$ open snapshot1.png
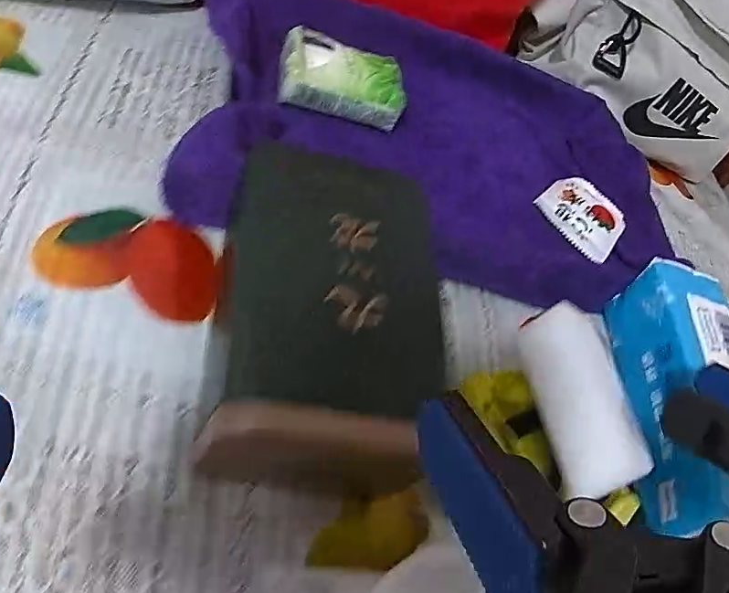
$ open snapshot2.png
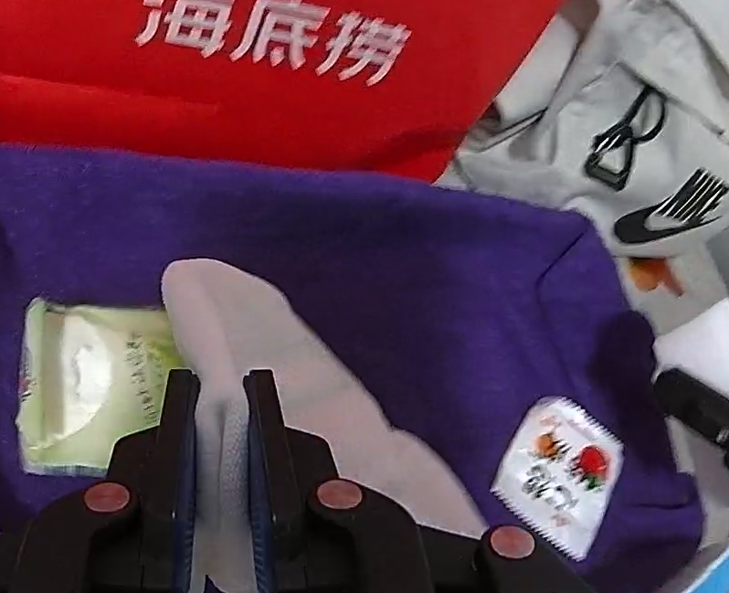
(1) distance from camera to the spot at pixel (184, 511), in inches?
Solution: about 2.9 inches
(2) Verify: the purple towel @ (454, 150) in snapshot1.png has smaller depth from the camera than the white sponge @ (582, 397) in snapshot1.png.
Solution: no
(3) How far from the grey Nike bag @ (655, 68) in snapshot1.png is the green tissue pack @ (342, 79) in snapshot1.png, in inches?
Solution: about 12.8 inches
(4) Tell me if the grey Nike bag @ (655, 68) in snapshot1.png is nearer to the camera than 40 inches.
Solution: yes
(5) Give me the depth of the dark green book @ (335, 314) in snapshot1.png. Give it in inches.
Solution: about 7.2 inches
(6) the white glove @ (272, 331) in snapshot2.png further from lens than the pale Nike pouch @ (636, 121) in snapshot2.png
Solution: no
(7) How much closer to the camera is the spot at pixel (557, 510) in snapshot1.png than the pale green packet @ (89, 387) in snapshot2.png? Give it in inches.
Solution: 2.4 inches
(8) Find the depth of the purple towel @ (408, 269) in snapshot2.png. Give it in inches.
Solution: about 10.6 inches
